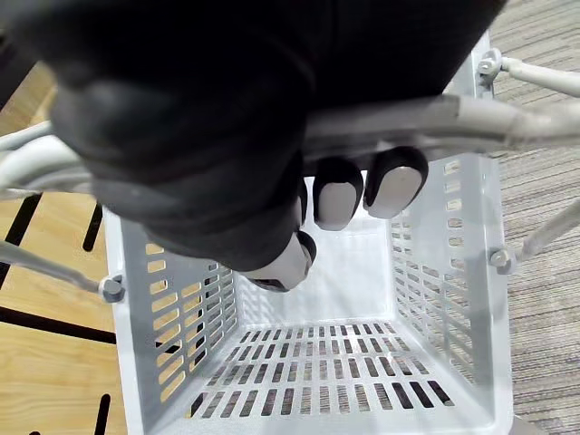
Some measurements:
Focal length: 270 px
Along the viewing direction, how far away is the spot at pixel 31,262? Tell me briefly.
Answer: The distance from the camera to the spot at pixel 31,262 is 0.197 metres.
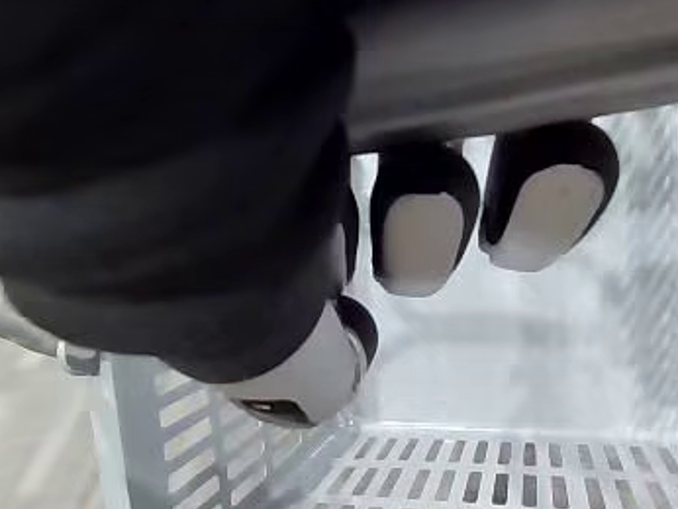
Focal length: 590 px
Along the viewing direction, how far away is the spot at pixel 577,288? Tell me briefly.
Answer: The distance from the camera to the spot at pixel 577,288 is 0.369 metres.
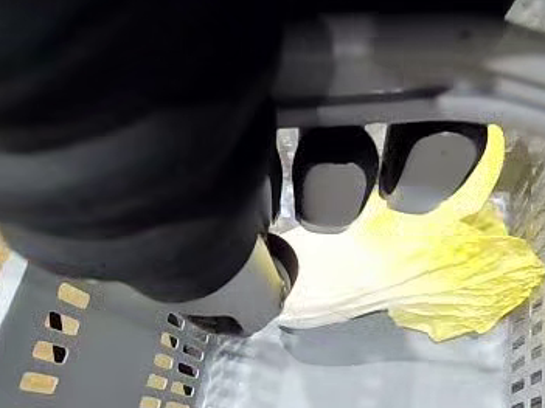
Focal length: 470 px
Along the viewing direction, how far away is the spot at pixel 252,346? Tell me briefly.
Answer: The distance from the camera to the spot at pixel 252,346 is 0.348 metres.
